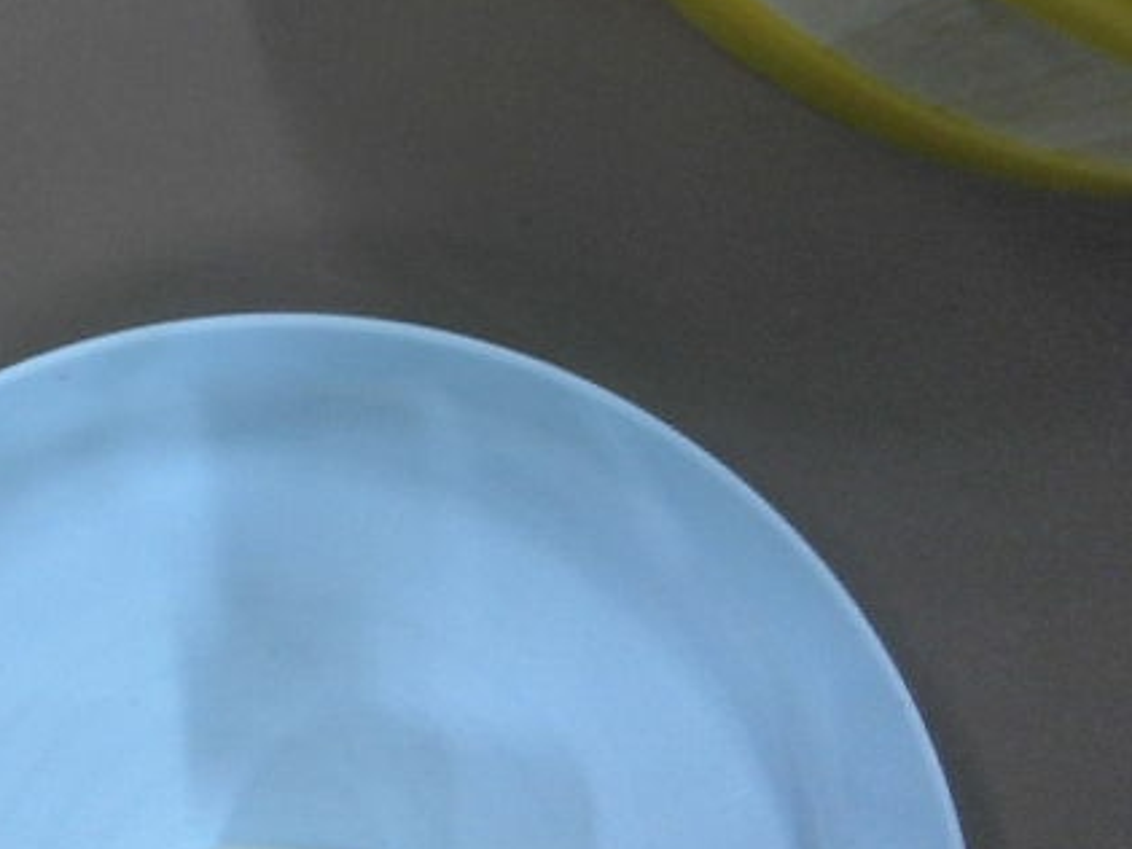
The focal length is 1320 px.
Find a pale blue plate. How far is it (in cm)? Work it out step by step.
Location: (313, 581)
Opposite edges: (267, 318), (267, 842)
Span in pixels = 842 − 318 = 524 px
Physical span ≈ 8.5 cm
Depth = focal length × physical span ÷ span in pixels = 1320 × 8.5 ÷ 524 = 21.4 cm
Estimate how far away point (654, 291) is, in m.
0.22
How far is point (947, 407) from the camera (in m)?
0.23
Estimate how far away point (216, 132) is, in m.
0.22
